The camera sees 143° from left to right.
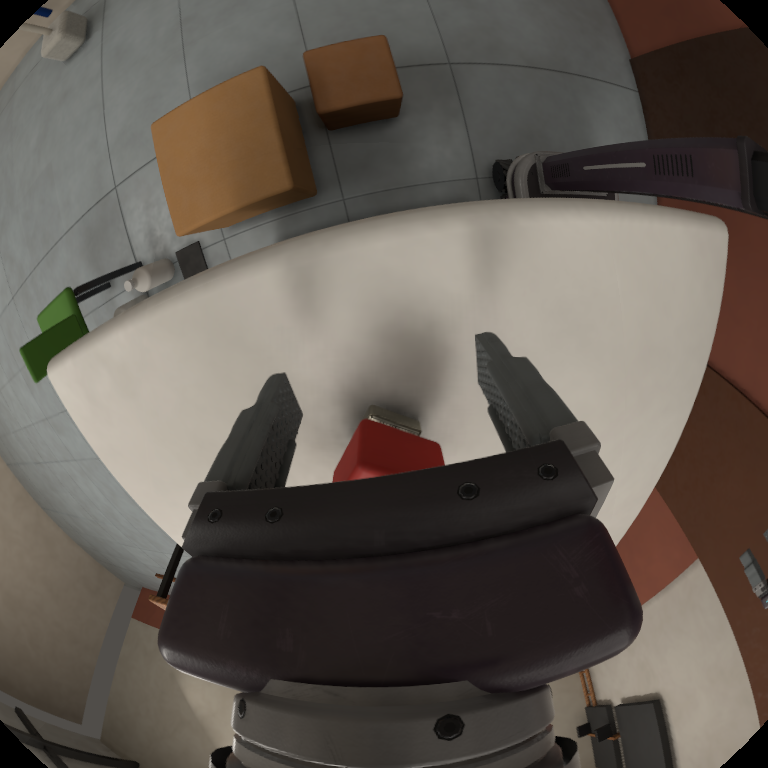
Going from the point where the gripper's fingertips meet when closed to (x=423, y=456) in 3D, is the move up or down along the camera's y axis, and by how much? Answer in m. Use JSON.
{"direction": "down", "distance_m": 0.045}

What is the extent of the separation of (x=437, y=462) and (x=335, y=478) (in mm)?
65

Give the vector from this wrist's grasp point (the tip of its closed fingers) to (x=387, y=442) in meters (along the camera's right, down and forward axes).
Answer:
(0.002, 0.036, 0.015)

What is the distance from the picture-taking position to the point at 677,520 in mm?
974

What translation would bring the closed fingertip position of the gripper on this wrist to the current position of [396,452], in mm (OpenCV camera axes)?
(7, 41, 11)

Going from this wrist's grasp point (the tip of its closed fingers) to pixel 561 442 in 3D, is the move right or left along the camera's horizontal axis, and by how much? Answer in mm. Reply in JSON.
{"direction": "right", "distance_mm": 42}

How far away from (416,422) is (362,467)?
75 mm

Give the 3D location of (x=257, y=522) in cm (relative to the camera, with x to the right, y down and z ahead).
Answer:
(-2.9, 3.2, 6.1)

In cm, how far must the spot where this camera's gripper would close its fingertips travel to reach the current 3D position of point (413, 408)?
6.7

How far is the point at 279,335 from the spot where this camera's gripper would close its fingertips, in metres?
0.08

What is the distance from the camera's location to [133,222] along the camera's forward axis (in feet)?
2.90

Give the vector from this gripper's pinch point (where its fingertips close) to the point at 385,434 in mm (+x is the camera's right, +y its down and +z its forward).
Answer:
(1, 32, 20)

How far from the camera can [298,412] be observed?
0.518 feet

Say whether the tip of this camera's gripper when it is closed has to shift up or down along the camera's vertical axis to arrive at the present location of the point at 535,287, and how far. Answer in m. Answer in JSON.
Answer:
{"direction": "up", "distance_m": 0.056}

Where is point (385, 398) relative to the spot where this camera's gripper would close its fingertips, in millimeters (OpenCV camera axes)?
(2, 13, 55)

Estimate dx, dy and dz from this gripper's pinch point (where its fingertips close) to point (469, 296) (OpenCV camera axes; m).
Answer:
(0.051, -0.048, 0.018)

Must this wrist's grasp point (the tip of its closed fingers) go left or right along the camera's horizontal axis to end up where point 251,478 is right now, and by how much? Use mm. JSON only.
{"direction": "left", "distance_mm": 47}

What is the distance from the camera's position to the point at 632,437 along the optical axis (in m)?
0.24

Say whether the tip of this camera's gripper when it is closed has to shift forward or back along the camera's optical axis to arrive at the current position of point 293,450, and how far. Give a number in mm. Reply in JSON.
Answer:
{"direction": "back", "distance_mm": 18}

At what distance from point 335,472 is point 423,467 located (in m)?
0.06
